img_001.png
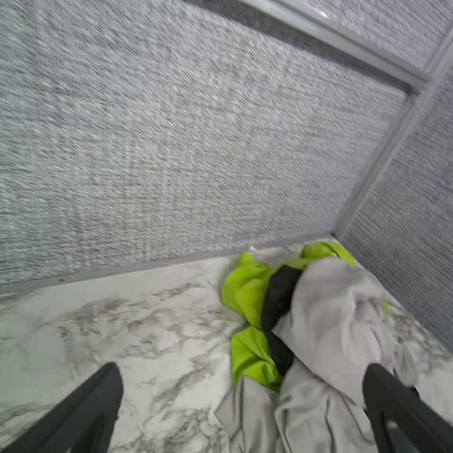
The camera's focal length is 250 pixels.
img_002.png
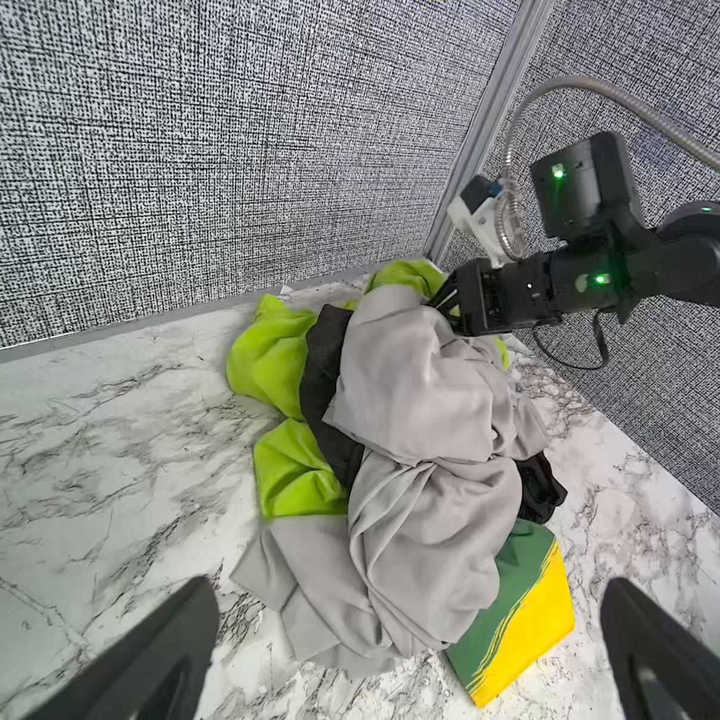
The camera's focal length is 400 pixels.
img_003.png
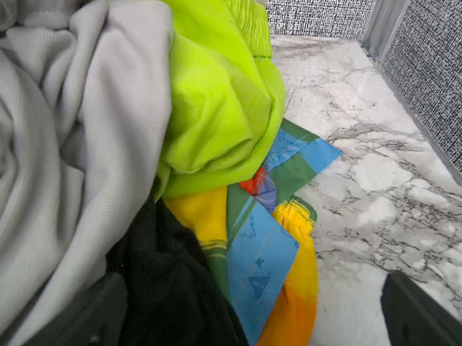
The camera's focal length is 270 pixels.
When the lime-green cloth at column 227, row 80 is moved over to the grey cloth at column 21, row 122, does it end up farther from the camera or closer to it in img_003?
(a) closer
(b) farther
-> (a)
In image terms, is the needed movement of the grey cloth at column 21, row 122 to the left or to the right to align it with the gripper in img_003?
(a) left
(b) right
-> (b)
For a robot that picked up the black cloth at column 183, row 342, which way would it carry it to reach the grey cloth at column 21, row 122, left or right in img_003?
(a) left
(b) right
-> (a)
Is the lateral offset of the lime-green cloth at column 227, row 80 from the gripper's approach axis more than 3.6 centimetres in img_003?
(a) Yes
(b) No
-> (a)
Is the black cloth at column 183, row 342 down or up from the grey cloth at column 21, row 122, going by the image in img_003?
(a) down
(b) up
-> (a)
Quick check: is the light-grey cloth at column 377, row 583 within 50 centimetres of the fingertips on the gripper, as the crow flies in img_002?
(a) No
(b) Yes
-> (b)
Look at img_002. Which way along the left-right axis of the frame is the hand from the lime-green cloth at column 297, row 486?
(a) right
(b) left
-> (a)
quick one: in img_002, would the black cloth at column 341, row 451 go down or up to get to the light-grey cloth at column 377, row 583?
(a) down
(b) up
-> (a)
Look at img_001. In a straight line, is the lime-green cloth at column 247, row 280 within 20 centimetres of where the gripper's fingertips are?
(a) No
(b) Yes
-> (a)
